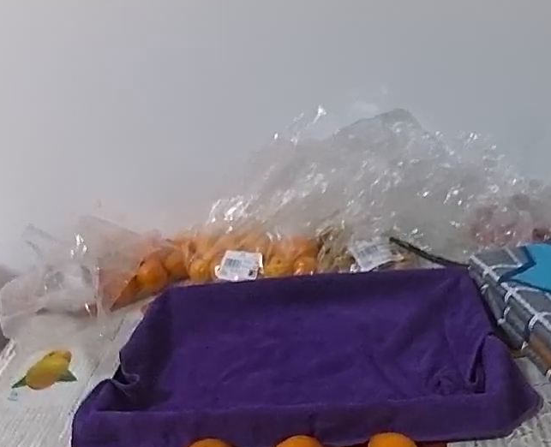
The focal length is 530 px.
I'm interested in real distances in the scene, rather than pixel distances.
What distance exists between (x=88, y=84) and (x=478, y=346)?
0.605 meters

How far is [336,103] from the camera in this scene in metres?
0.655

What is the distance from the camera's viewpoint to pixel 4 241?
806 millimetres

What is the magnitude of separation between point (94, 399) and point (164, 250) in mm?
290

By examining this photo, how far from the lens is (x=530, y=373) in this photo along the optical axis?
0.391m

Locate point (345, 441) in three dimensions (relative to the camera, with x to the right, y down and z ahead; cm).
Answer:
(4.7, 15.4, 35.0)

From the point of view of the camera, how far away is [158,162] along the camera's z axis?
0.717m

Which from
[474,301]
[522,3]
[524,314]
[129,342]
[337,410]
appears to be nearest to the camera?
[337,410]

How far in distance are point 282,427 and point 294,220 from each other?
1.076 ft

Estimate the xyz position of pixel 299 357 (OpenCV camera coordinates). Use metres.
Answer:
(0.021, 0.121, 0.468)

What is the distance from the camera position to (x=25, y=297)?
52.5 centimetres

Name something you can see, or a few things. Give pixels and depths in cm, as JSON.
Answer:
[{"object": "purple cloth-lined tray", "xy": [309, 344], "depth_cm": 48.3}]

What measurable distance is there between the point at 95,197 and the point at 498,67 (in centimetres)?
56.7

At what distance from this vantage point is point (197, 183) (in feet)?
2.359

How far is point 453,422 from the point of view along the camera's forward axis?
334mm

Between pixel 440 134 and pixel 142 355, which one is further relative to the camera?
pixel 440 134

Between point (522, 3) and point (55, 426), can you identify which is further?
point (522, 3)

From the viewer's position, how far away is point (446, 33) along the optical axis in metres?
0.601
